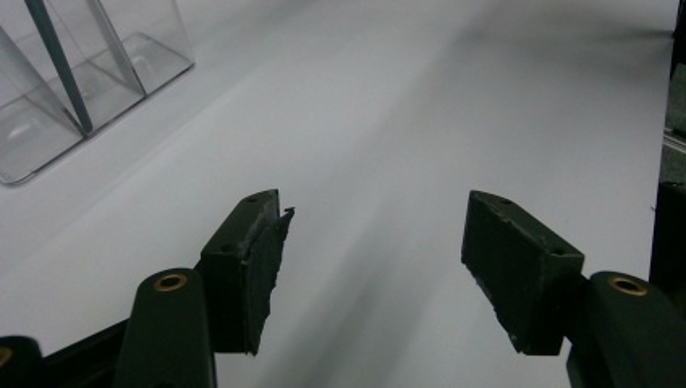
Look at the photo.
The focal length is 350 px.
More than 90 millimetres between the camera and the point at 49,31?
Yes.
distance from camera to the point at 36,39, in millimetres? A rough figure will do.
Approximately 151 millimetres.
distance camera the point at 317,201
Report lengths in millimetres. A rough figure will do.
Approximately 186 millimetres.
